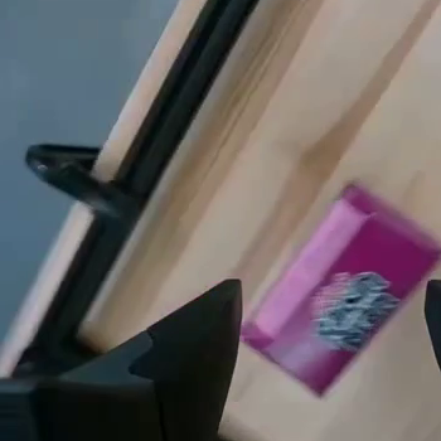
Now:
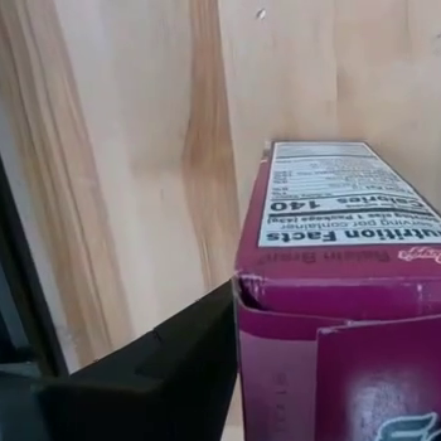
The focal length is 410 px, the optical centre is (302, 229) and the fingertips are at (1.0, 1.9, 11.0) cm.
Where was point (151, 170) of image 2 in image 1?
[281, 148]
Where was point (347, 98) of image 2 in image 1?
[415, 187]
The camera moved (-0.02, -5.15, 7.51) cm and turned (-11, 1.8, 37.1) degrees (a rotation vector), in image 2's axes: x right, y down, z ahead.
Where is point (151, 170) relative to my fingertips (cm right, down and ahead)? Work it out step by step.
In image 1: (281, 148)
Lens distortion: small
Corrected for the turn = (281, 148) rotated by (11, -1.8, -37.1) degrees = (195, 103)
Parallax in y = 103 - 170 = -67 px
Pixels from centre = 103 - 229 = -126 px
Depth = (focal length · move down - pixels from centre · move ahead) / parallax = (410 · (-5.15) - (-126) · 7.51) / (-67) = (-2111.5 - (-946.26)) / (-67) = -1165.24 / (-67) = 17.4 cm
Right of the camera = (x - centre x) · depth / focal length = (151 - 302) · 17.4 / 410 = -6.4 cm
Down from the camera = (y - centre y) · depth / focal length = (170 - 229) · 17.4 / 410 = -2.5 cm
Offset = (right, down, depth) - fingertips = (-6.4, -2.5, 17.4) - (1.0, 1.9, 11.0) = (-7.4, -4.4, 6.4) cm
Between the fingers? no
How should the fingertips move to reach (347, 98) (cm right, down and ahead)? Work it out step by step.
In image 1: (415, 187)
Lens distortion: small
Corrected for the turn = (415, 187) rotated by (11, -1.8, -37.1) degrees = (332, 51)
Parallax in y = 51 - 98 = -47 px
Pixels from centre = 51 - 229 = -178 px
Depth = (focal length · move down - pixels from centre · move ahead) / parallax = (410 · (-5.15) - (-178) · 7.51) / (-47) = (-2111.5 - (-1336.78)) / (-47) = -774.72 / (-47) = 16.5 cm
Right of the camera = (x - centre x) · depth / focal length = (347 - 302) · 16.5 / 410 = 1.8 cm
Down from the camera = (y - centre y) · depth / focal length = (98 - 229) · 16.5 / 410 = -5.3 cm
Offset = (right, down, depth) - fingertips = (1.8, -5.3, 16.5) - (1.0, 1.9, 11.0) = (0.8, -7.2, 5.5) cm
Between the fingers? no
